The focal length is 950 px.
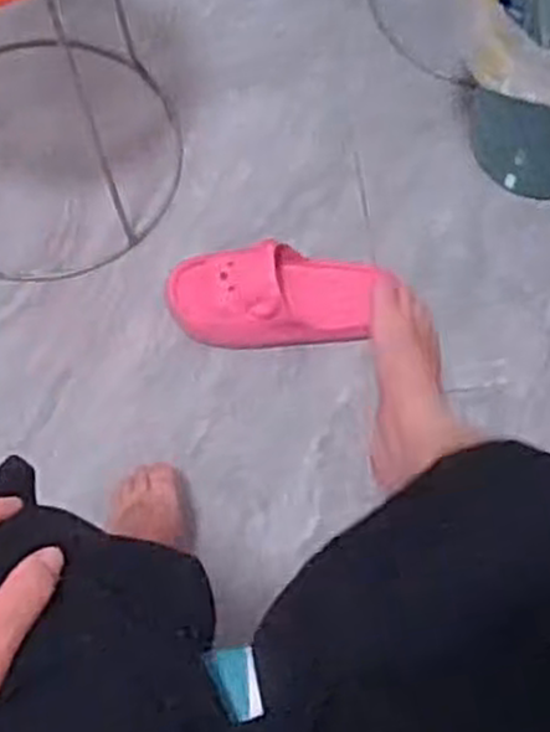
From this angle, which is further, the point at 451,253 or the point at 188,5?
the point at 188,5

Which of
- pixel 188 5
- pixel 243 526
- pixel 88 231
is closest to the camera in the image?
pixel 243 526

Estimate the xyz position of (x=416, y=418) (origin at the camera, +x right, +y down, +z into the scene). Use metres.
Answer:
(0.126, 0.047, 0.844)

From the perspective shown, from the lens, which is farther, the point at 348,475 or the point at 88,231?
the point at 88,231

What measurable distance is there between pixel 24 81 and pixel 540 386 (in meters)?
0.750

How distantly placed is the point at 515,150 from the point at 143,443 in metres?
0.609

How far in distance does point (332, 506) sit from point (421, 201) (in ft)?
1.408

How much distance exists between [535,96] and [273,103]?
418 millimetres

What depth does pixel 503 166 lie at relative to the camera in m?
1.243

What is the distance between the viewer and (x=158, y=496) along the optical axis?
951 millimetres

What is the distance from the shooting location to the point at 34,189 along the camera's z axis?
121.7 centimetres

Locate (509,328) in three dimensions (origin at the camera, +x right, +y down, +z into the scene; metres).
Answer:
(0.284, -0.046, 1.141)

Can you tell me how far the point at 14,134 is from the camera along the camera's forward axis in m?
1.227

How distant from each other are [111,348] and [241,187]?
266 mm

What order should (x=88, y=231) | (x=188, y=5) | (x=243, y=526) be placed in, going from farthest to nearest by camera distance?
(x=188, y=5)
(x=88, y=231)
(x=243, y=526)

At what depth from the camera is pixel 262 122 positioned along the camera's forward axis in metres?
1.249

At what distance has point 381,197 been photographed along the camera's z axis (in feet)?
4.020

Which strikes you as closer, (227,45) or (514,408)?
(514,408)

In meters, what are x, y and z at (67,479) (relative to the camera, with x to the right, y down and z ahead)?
(-0.227, 0.125, 1.055)

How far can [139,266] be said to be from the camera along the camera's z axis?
117.4 centimetres

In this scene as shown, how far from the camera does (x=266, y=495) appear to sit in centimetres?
105.5

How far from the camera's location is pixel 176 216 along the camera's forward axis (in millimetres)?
1194

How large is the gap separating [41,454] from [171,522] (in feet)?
0.706
